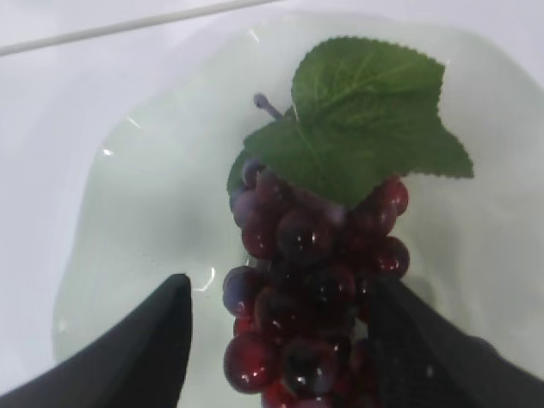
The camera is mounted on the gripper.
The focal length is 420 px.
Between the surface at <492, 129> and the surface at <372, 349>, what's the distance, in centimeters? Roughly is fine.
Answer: 10 centimeters
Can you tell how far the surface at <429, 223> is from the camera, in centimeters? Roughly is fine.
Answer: 20 centimeters
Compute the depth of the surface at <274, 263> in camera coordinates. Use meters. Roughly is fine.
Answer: 0.15 meters
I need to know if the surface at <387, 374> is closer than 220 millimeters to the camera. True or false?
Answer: true
